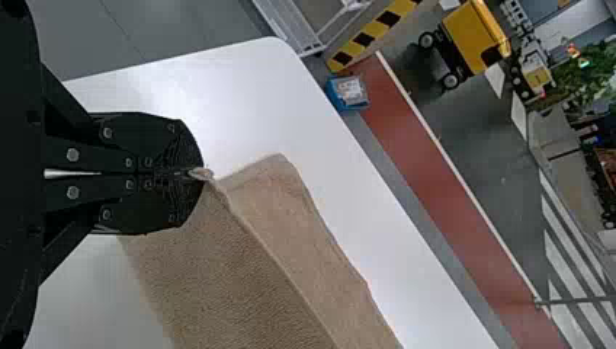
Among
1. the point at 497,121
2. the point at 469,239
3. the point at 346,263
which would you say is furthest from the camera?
the point at 497,121

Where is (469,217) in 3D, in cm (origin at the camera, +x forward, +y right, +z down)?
(271.3, 140.2, 38.3)

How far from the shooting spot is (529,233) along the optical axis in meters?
3.649

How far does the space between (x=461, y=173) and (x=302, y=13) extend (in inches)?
80.98

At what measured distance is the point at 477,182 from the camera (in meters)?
3.192

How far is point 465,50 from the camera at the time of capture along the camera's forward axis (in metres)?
3.435

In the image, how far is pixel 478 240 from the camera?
2.641 metres

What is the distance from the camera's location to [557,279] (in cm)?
363.3

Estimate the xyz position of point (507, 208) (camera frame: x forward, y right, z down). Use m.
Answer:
(3.488, 2.230, 0.396)

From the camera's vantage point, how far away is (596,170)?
8527mm

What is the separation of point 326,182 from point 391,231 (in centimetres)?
14.1

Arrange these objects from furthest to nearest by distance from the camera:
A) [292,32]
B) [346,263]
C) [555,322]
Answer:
[555,322], [292,32], [346,263]

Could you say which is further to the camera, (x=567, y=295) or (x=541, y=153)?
(x=541, y=153)

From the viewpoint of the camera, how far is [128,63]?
1.206 m

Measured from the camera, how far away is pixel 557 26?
9.627m

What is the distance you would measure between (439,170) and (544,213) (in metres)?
2.914

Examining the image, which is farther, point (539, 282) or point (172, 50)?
point (539, 282)

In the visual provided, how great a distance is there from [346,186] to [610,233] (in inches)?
302.33

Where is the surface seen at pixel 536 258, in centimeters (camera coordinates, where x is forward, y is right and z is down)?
(346.7, 254.6, 94.5)

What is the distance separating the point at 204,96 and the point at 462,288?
2343 mm

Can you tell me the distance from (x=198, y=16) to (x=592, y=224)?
7950 mm

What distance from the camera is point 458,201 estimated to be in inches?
106.35

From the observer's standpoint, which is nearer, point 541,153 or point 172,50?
point 172,50
